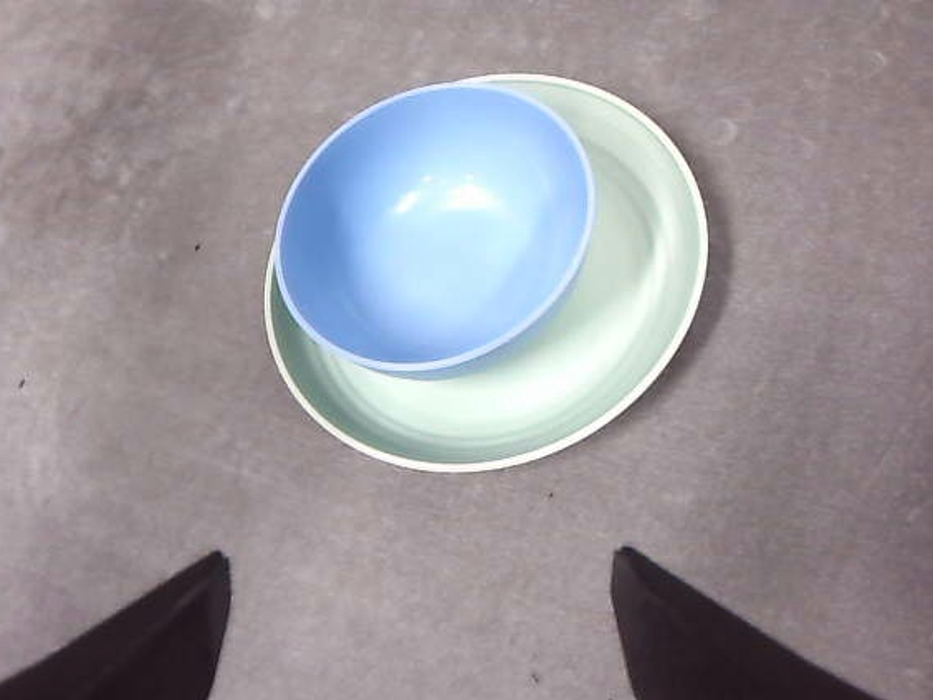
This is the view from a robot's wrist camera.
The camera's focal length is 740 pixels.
(1) up or down in the cam view to aim at the blue bowl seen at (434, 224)
Solution: up
(2) Give me the depth of the green plate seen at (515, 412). A rough figure will do. Don't use digits.
Solution: three hundred twenty-two millimetres
(3) Where is the green plate left-right relative to the gripper fingers, and how far? A rough figure will do. Don't use digits.
Solution: right forty-one millimetres
(4) How far is the blue bowl displaced sideways from the gripper fingers? A rough figure will do. Don't use digits.
Solution: right seven millimetres
